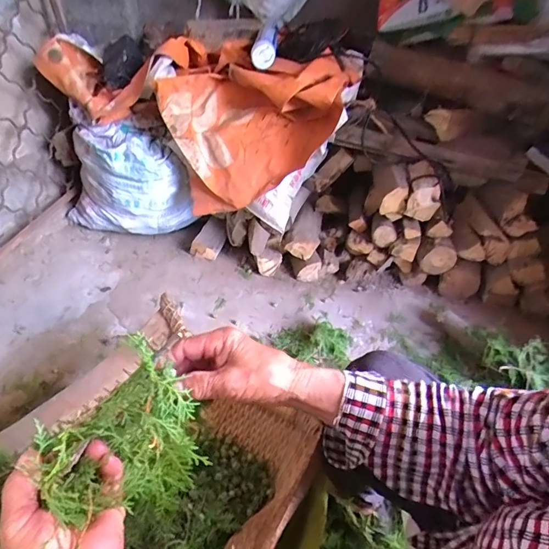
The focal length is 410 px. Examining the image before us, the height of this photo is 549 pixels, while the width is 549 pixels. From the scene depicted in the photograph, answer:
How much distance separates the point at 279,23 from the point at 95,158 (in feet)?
2.36

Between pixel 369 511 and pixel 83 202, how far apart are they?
4.032 feet

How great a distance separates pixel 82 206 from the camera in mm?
1371

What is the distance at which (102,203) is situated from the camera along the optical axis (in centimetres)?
131.1

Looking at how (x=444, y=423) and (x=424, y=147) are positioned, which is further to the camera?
(x=424, y=147)

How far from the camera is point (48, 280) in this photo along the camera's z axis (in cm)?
121.2

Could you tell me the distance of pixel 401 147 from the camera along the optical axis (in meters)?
1.19

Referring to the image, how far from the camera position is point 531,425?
11.65 inches

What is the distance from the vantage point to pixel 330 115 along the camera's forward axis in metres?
1.05

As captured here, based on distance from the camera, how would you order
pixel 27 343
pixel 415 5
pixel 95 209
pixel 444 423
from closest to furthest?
pixel 444 423 → pixel 27 343 → pixel 415 5 → pixel 95 209

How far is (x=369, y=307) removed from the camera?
47.49 inches

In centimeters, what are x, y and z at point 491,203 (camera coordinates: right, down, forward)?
(67.5, -22.1, 126.3)

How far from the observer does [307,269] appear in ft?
4.15

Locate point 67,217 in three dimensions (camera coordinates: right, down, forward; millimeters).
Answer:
(-717, -197, 1409)

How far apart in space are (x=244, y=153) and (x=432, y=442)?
0.96 metres

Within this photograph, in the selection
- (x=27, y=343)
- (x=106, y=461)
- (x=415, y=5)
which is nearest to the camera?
(x=106, y=461)

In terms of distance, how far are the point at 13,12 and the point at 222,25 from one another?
1.982 feet

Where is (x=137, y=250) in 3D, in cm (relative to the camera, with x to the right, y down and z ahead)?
(-45.9, -8.2, 136.2)

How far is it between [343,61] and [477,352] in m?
0.86

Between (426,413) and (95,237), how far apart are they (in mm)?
1319

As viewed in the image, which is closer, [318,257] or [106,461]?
[106,461]

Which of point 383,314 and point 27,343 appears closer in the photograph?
point 27,343

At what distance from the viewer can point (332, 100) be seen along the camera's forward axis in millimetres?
1002
